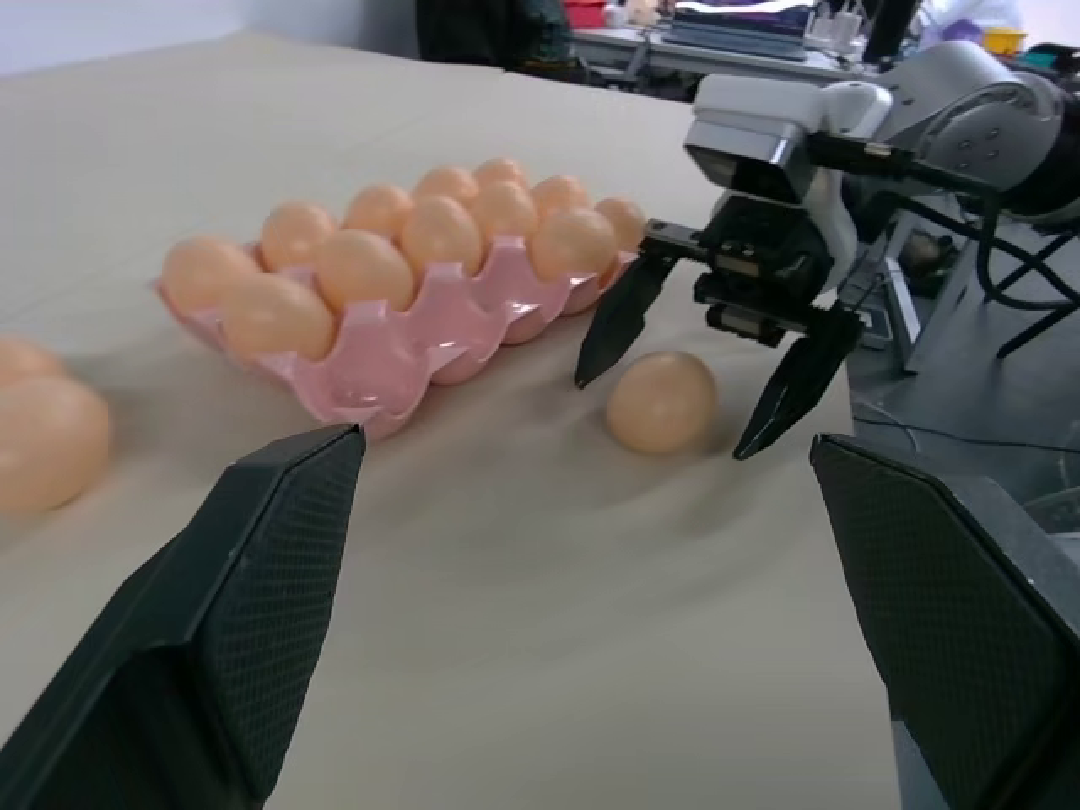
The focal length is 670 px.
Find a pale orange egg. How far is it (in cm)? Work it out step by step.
Location: (205, 265)
Opposite edges: (168, 297), (236, 244)
Span in pixels = sqrt((236 - 168)^2 + (297 - 244)^2) = 86 px
Physical span ≈ 3.4 cm
Distance from the camera = focal length * physical span / span in pixels = 670 * 3.4 / 86 = 26.5 cm
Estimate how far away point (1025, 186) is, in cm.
30.3
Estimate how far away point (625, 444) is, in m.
0.285
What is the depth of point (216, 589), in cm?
6.0
